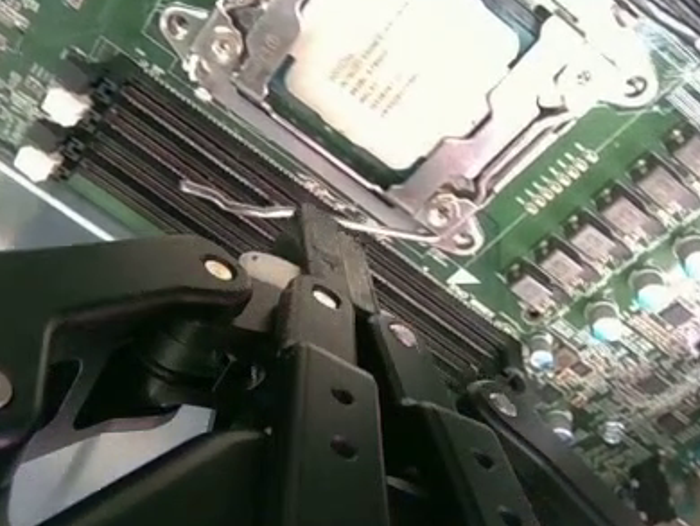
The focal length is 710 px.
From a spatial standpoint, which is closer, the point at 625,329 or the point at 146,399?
the point at 146,399

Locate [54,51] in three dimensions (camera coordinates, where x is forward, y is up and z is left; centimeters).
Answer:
(18.4, 5.7, 7.9)

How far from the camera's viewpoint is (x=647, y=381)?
0.222 meters

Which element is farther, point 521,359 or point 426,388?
point 521,359

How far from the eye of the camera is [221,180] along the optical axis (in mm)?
198

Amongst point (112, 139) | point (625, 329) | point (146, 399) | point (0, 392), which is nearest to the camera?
point (0, 392)

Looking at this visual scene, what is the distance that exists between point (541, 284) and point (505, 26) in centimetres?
7.1

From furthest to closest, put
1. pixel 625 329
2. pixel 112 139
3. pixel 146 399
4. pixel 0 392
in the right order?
pixel 625 329 → pixel 112 139 → pixel 146 399 → pixel 0 392

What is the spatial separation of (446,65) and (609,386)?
11.5 cm

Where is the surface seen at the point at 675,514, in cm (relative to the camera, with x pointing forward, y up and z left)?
(21.8, -7.4, -9.6)

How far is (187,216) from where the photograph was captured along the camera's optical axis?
0.205 meters

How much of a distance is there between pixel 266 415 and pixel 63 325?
2.9 centimetres

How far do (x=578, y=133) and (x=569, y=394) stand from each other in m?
0.087

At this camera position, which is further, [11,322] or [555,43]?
[555,43]

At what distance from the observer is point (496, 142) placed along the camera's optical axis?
0.178 m

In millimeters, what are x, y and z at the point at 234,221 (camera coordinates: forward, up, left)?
(205, 12, 34)

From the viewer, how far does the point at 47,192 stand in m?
0.202

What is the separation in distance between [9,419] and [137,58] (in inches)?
5.40

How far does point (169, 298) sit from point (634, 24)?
0.122 meters

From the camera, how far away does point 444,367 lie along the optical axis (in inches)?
8.81

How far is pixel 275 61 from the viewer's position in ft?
0.565

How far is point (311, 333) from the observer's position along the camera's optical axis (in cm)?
11.0

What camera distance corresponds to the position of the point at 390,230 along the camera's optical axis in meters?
0.201
